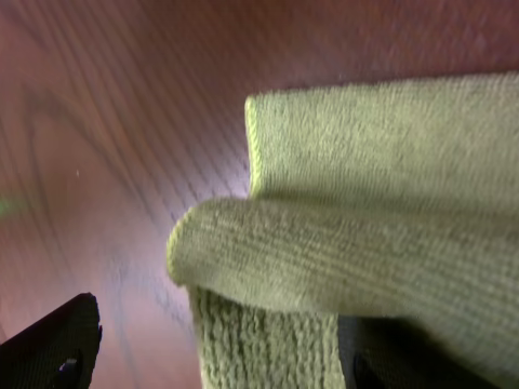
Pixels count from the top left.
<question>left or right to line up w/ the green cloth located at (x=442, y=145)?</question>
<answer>Should be right.</answer>
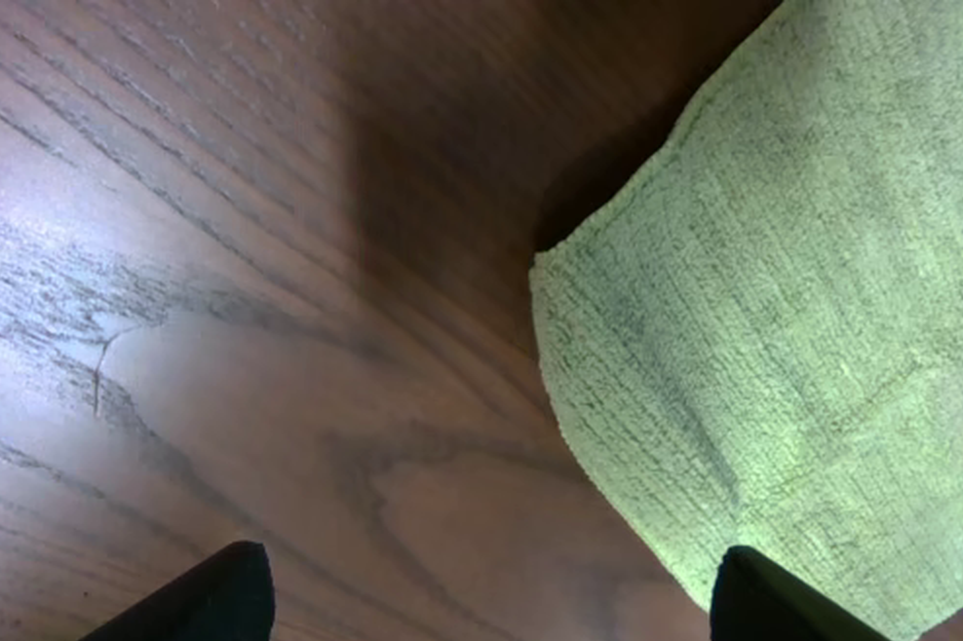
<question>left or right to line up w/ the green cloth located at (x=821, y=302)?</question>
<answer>Should be right.</answer>
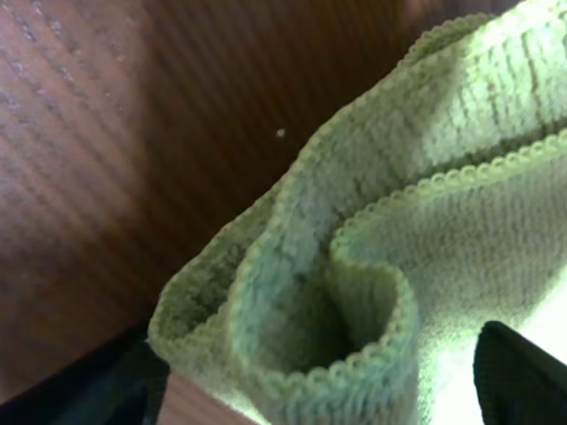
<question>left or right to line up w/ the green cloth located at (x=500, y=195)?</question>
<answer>Should be right.</answer>
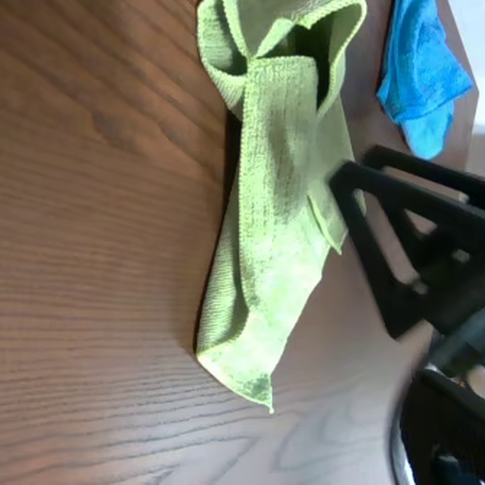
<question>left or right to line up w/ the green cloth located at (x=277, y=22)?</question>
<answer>Should be right.</answer>
